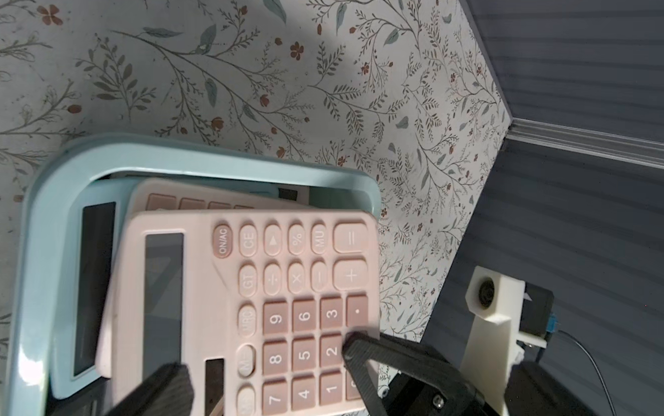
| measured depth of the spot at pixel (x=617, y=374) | 0.627m |
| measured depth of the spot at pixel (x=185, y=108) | 0.289m |
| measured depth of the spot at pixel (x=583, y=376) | 0.655m |
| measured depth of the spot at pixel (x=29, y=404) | 0.149m |
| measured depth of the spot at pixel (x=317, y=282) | 0.201m |
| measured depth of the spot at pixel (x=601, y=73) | 0.557m |
